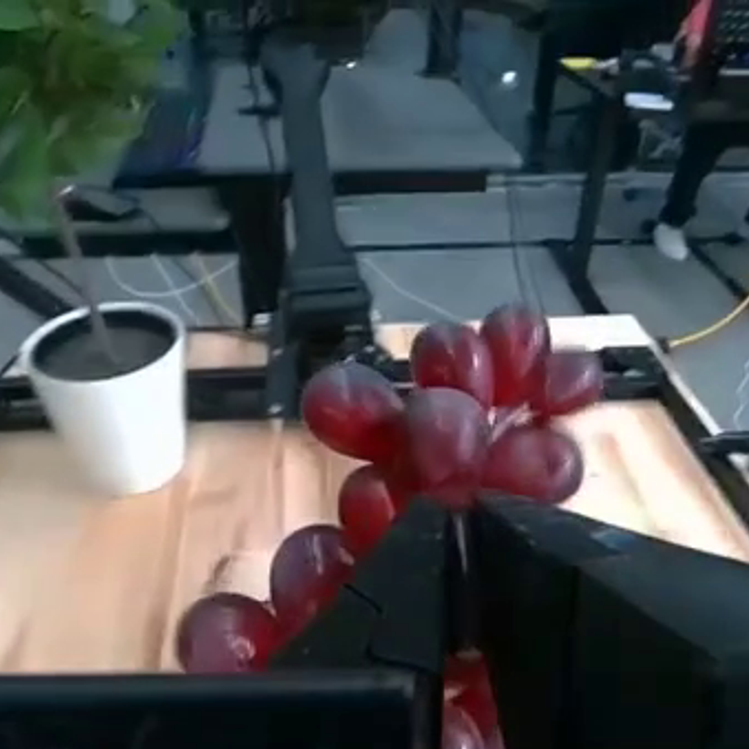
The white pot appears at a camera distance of five hundred sixty-nine millimetres.
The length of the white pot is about one hundred seventy millimetres.
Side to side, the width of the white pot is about one hundred eighteen millimetres.
